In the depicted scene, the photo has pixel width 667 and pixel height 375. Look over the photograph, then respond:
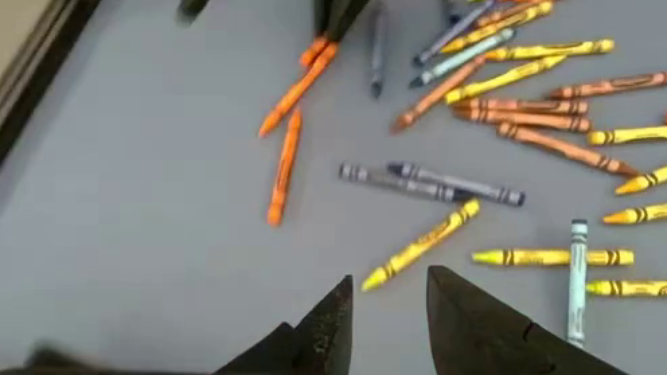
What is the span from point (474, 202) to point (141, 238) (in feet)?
0.769

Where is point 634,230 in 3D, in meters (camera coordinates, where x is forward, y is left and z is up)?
(0.264, -0.187, -0.027)

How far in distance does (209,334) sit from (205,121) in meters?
0.165

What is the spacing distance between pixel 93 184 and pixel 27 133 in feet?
0.296

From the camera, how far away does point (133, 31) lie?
0.403 metres

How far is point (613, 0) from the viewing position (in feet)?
1.106

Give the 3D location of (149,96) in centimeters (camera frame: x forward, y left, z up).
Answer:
(36.9, 15.3, 7.6)

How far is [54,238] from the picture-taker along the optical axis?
1.071 feet

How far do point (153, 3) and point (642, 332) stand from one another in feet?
1.512

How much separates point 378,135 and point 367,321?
13.3 centimetres

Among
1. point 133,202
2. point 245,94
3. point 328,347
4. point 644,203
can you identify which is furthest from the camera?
point 245,94

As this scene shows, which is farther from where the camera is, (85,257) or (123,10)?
(123,10)

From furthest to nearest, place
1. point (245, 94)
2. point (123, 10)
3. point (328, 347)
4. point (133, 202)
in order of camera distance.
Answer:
point (123, 10) > point (245, 94) > point (133, 202) > point (328, 347)

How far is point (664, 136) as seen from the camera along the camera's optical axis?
0.924 ft

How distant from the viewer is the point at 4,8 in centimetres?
42.6

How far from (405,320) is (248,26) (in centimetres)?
27.8

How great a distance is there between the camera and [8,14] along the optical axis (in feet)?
1.376

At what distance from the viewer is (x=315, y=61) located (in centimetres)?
35.7

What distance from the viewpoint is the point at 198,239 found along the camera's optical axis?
1.009 ft

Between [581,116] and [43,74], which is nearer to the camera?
[581,116]

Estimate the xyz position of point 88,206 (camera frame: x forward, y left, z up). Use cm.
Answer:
(33.4, 18.8, -1.5)

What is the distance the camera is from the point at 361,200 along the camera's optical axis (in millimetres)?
301

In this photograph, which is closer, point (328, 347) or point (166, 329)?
point (328, 347)
